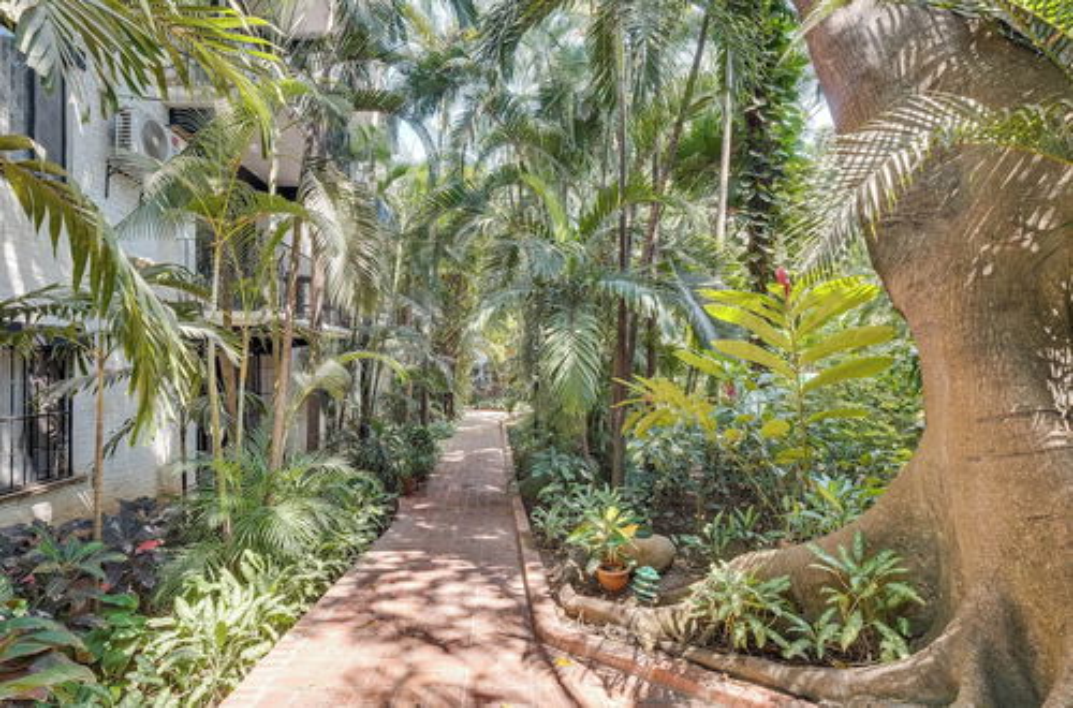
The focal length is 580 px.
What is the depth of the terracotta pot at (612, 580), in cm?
437.3
